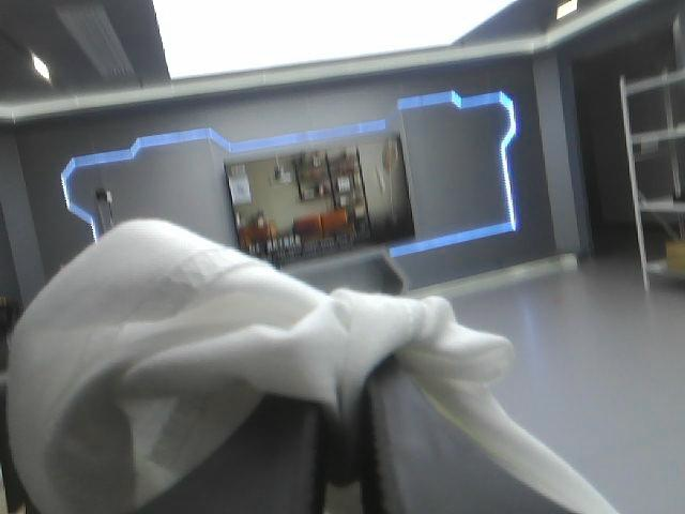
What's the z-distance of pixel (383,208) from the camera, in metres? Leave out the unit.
5.50

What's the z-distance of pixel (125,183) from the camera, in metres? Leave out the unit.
4.90

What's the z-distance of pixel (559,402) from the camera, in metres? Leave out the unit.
3.07

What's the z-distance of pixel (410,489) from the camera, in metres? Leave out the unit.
0.06

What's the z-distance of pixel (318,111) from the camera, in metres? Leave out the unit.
5.43

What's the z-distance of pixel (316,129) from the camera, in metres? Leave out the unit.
5.42

